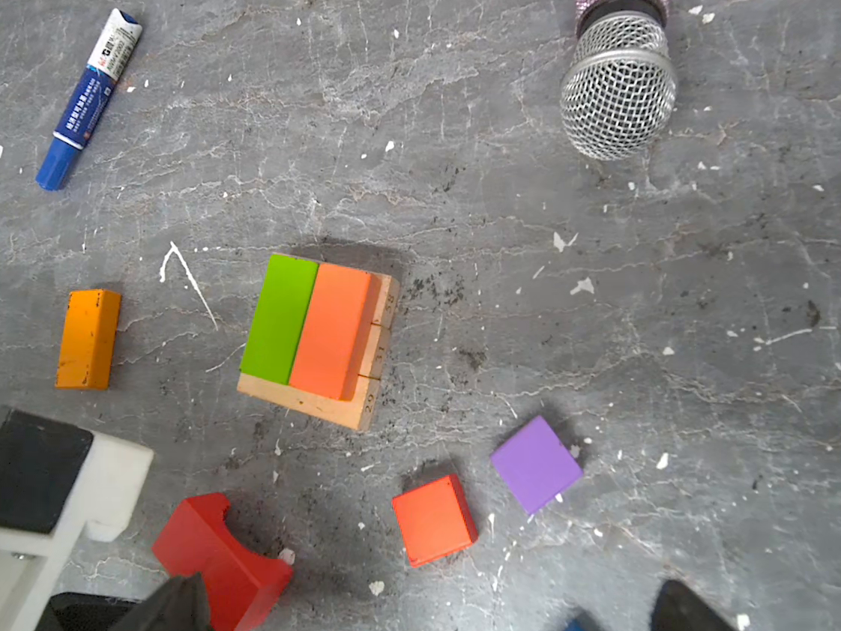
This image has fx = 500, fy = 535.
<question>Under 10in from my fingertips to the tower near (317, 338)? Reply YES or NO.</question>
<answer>YES</answer>
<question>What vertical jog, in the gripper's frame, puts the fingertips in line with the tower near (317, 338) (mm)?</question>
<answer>Move 34mm down.</answer>
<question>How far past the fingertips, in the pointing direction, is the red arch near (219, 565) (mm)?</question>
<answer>Approximately 102mm.</answer>
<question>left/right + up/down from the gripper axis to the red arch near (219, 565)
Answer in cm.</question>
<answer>You'd move 9.5cm left and 11.9cm down.</answer>
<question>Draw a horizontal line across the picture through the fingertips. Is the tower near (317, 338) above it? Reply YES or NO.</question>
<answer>YES.</answer>
